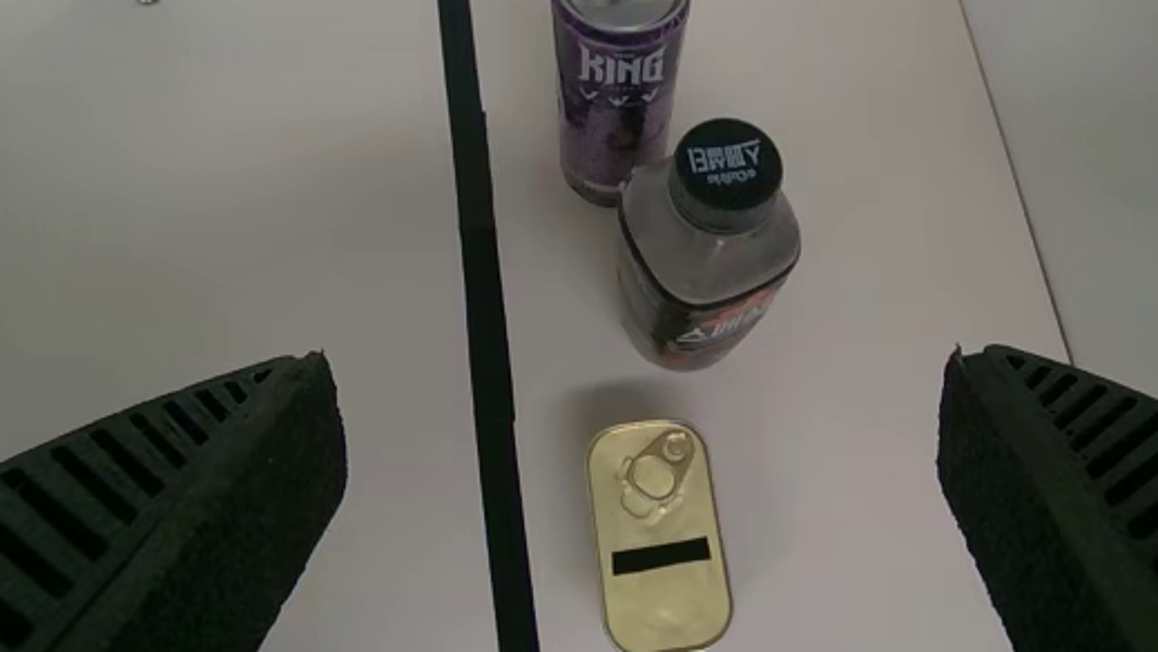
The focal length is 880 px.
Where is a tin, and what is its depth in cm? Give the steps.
Location: (650, 476)
Edge pixels: (597, 545), (719, 532)
Apparent span = √((719 - 597)² + (545 - 532)²) = 123 px
Physical span ≈ 5.4 cm
Distance = focal length · physical span / apparent span = 880 · 5.4 / 123 = 38.6 cm
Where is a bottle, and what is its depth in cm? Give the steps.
Location: (710, 251)
Edge pixels: (618, 257), (797, 231)
Apparent span = √((797 - 618)² + (257 - 231)²) = 181 px
Physical span ≈ 7.4 cm
Distance = focal length · physical span / apparent span = 880 · 7.4 / 181 = 36.0 cm
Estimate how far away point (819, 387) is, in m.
0.463
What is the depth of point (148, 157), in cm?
46.0
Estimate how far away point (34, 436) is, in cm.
40.8
